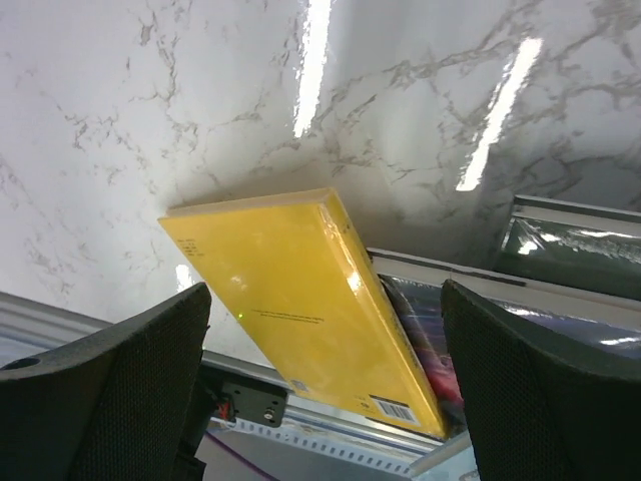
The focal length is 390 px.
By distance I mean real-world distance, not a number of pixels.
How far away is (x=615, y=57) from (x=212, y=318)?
0.325m

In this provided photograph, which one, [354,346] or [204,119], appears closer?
[204,119]

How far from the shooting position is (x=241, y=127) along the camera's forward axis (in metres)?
0.229

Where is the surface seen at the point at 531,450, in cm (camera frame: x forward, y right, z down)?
(8.4, 4.5, 4.5)

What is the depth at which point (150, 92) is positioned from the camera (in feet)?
0.742

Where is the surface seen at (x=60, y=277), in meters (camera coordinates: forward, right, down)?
(0.354, -0.243, 0.032)

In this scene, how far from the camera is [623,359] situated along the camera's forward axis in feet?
0.260

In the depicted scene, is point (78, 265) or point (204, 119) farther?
point (78, 265)

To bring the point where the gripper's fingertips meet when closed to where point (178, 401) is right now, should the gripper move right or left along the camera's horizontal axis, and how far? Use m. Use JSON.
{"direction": "left", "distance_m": 0.044}

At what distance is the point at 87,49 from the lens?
0.217 metres

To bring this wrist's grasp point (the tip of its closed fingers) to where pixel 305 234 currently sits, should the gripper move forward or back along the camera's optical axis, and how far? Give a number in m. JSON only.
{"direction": "forward", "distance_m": 0.052}

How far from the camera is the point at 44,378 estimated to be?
0.065 meters

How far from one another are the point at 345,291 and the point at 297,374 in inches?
5.77

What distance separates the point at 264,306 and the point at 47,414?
211mm

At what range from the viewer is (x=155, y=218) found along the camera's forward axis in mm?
287

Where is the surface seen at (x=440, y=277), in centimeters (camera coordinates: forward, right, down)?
(21.3, 6.2, 1.9)

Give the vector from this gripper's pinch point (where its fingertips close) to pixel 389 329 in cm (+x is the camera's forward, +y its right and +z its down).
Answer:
(7.4, 3.7, 3.1)

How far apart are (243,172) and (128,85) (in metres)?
0.082

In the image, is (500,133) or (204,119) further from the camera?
(204,119)

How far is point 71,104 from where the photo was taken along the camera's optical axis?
0.792ft

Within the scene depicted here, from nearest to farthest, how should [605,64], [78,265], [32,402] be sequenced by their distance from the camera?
[32,402] → [605,64] → [78,265]

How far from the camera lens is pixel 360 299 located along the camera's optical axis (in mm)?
215

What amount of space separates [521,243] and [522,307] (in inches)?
1.29

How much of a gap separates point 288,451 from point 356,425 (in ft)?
0.392

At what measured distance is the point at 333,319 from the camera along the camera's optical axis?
0.243 meters

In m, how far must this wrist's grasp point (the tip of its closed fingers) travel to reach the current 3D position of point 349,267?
0.054

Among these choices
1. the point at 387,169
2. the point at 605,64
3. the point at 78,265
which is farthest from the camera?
the point at 78,265
